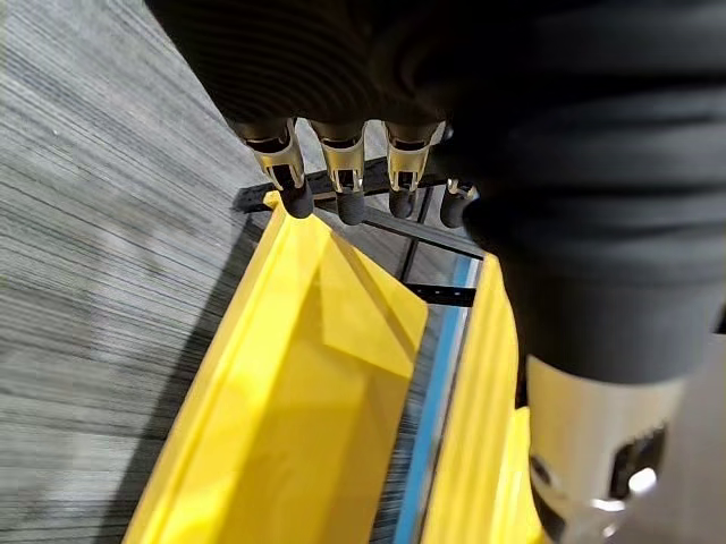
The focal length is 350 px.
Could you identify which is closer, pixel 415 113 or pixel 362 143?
pixel 415 113

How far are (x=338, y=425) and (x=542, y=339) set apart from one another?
0.548 m

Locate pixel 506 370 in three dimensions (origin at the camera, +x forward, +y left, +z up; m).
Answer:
(0.211, -0.080, -0.046)

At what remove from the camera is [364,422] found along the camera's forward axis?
2.032 ft

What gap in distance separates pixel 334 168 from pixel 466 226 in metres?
0.094

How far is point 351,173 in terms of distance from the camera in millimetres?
148

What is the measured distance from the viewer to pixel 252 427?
441 millimetres

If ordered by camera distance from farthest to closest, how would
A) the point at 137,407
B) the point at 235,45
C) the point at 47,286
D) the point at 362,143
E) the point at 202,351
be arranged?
1. the point at 202,351
2. the point at 137,407
3. the point at 47,286
4. the point at 362,143
5. the point at 235,45

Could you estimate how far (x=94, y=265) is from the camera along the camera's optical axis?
1.564ft

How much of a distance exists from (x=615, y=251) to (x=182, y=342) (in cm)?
60.7

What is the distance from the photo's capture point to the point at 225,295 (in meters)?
0.608

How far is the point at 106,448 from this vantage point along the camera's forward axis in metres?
0.477

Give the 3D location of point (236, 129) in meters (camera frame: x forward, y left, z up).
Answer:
(0.104, 0.039, 0.048)

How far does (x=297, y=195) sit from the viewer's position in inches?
6.06

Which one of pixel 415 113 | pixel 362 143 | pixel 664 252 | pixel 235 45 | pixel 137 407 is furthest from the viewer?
pixel 137 407

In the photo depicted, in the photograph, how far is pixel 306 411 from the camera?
1.675 ft

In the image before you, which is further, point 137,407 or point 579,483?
point 137,407

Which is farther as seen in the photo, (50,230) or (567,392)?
(50,230)

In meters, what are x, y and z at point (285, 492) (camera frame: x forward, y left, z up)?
(0.481, 0.116, -0.270)

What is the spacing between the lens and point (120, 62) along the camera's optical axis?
505mm

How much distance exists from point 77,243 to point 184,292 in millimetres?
146

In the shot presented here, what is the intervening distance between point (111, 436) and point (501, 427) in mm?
523

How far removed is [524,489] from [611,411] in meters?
0.207
